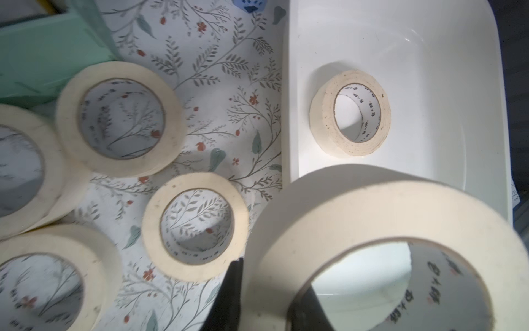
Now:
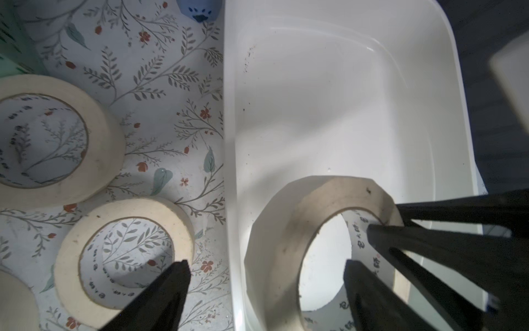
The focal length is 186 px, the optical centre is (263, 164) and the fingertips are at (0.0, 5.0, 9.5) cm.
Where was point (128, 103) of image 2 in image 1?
[188, 88]
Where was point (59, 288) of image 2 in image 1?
[146, 243]
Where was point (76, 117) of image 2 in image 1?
[148, 100]
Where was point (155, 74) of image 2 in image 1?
[211, 62]
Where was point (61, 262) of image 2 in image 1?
[147, 222]
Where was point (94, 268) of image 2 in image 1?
[167, 231]
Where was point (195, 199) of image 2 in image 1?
[244, 177]
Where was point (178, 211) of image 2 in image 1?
[234, 186]
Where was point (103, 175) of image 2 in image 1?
[174, 151]
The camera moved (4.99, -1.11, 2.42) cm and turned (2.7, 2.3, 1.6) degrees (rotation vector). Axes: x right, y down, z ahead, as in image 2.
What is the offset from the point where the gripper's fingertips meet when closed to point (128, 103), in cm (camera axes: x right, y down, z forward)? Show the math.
Match in image 1: (188, 88)
Lens distortion: small
Without the rotation = (188, 88) rotated by (-2.7, -2.3, -1.6) degrees = (179, 99)
Parallax in x = 179 − 128 = 51 px
Pixels from centre = 179 − 263 = -84 px
Depth = (focal length × move right − pixels from centre × move ahead) ÷ parallax = (186 × 4.99 − (-84) × 2.42) ÷ 51 = (928.14 − (-203.28)) ÷ 51 = 1131.42 ÷ 51 = 22.2 cm
Right of the camera ≈ -16.3 cm
Down from the camera ≈ -6.9 cm
From the fingertips = (right, down, depth) − fingertips = (-16.3, -6.9, 22.2) − (0.0, 5.0, 9.5) = (-16.3, -11.9, 12.7) cm
Between the fingers? no
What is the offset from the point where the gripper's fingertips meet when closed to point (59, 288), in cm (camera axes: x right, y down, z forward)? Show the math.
Match in image 1: (146, 243)
Lens distortion: small
Without the rotation = (146, 243) rotated by (-2.7, -2.3, -1.6) degrees = (135, 259)
Parallax in x = 135 − 59 = 76 px
Pixels from centre = 135 − 263 = -128 px
Depth = (focal length × move right − pixels from centre × move ahead) ÷ parallax = (186 × 4.99 − (-128) × 2.42) ÷ 76 = (928.14 − (-309.76)) ÷ 76 = 1237.9 ÷ 76 = 16.3 cm
Right of the camera ≈ -18.1 cm
Down from the camera ≈ 10.2 cm
From the fingertips = (right, down, depth) − fingertips = (-18.1, 10.2, 16.3) − (0.0, 5.0, 9.5) = (-18.1, 5.2, 6.8) cm
Between the fingers? no
